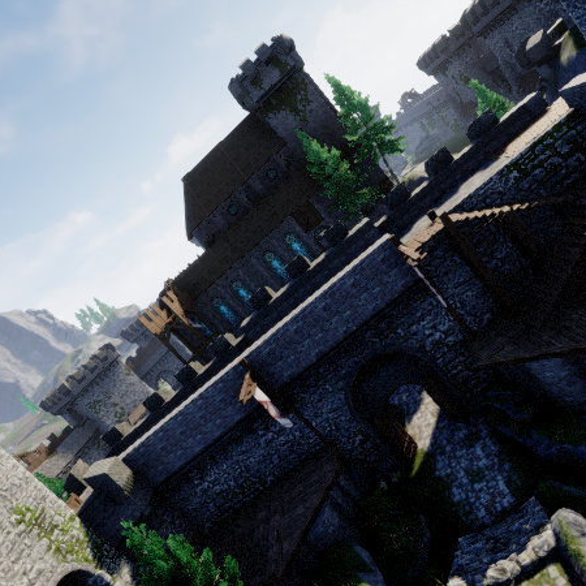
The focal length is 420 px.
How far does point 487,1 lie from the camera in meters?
47.9

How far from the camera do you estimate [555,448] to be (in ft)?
56.5

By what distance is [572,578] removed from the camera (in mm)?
11935

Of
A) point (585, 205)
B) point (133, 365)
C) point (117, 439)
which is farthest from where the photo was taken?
point (133, 365)

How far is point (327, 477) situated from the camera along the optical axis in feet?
69.5

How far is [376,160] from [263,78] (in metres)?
15.7

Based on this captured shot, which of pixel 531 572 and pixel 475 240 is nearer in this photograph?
pixel 531 572

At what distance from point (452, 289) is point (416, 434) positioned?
31.6ft

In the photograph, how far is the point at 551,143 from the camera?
19.7m

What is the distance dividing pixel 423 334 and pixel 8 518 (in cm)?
2095

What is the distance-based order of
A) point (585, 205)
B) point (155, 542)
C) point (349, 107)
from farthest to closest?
point (349, 107) → point (585, 205) → point (155, 542)

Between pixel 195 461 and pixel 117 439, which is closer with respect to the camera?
pixel 195 461

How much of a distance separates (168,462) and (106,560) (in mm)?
5158

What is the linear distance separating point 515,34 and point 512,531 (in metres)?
55.4

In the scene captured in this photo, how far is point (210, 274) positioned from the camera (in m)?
46.6

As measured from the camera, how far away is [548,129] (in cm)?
1963

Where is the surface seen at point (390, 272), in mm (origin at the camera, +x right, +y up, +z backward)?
(4784, 1030, -20759)

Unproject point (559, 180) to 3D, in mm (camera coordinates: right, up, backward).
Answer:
(12659, 5394, -20106)

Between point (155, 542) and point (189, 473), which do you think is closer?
point (155, 542)

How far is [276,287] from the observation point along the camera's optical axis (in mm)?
46462

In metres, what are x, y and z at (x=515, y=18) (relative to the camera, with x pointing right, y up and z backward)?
(25.31, 31.38, -47.83)

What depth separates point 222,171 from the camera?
47.9 metres

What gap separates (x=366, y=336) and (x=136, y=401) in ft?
198
